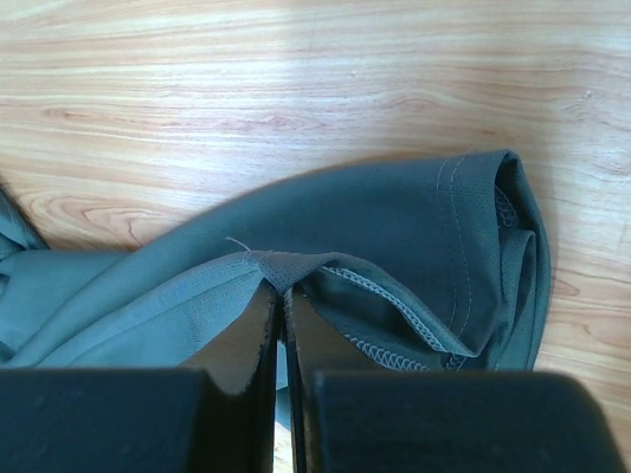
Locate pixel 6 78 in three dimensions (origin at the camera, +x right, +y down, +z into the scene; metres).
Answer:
(-0.196, -0.100, 0.273)

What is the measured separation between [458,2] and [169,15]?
0.433 feet

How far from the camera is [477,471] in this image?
31 mm

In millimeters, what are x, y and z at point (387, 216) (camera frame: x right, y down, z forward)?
(31, -9, 203)

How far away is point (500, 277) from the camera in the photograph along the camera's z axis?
19.0 cm

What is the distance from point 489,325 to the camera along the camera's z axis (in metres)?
0.195

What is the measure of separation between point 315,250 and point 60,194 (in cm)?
19.4

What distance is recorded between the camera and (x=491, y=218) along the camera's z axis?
0.182m

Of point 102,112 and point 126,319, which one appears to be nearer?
point 102,112

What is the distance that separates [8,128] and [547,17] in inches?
12.45

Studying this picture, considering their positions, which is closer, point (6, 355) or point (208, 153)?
point (208, 153)

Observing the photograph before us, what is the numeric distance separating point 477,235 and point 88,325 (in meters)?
0.260

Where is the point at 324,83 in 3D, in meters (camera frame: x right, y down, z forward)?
(0.004, -0.067, 0.199)

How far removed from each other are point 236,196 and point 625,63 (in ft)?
0.572

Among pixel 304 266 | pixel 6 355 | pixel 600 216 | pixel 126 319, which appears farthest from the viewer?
pixel 6 355

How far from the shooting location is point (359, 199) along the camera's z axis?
0.207m

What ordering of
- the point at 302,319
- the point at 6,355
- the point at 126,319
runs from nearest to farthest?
the point at 302,319 → the point at 126,319 → the point at 6,355

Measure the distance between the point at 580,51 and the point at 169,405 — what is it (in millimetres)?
180

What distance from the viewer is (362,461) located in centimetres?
3.1

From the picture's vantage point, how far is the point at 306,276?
0.500ft

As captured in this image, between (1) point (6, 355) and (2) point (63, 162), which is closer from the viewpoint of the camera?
(2) point (63, 162)

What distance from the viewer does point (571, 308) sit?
20.2cm

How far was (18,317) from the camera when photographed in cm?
34.1
